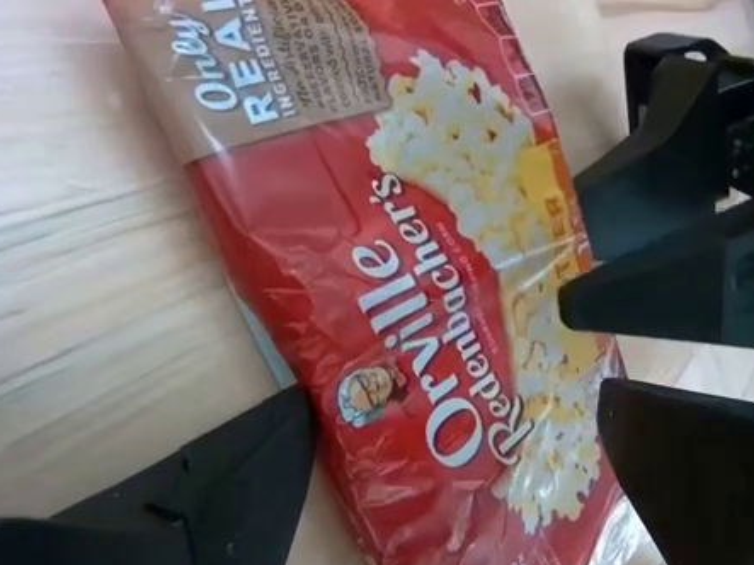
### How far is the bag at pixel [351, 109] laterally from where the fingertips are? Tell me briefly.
2.1 centimeters to the left or so.

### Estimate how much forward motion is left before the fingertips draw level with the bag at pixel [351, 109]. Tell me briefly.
Roughly 2.5 centimeters ahead of the tips.

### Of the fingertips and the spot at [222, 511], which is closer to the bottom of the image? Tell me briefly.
The spot at [222, 511] is nearer the bottom of the image than the fingertips.

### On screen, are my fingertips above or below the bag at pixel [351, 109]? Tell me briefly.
The fingertips appear below the bag at pixel [351, 109] in the camera image.

